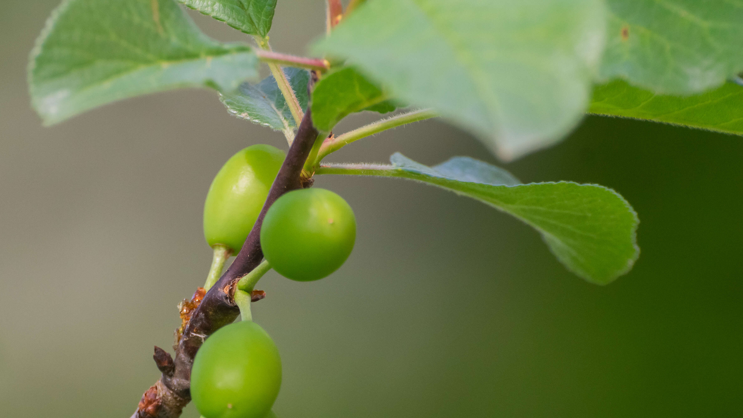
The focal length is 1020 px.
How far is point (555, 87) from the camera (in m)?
0.098
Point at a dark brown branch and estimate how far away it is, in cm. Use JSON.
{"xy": [207, 316], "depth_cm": 17.5}
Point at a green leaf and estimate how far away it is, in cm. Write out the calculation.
Location: (539, 205)
Endpoints: (326, 165), (637, 248)
Apparent size = sqrt((637 - 326)^2 + (248 - 165)^2) = 322 px
Actual size: about 5.1 cm
Distance = focal length * actual size / apparent size = 1020 * 5.1 / 322 = 16.2 cm
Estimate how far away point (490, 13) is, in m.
0.104
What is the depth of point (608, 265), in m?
0.166
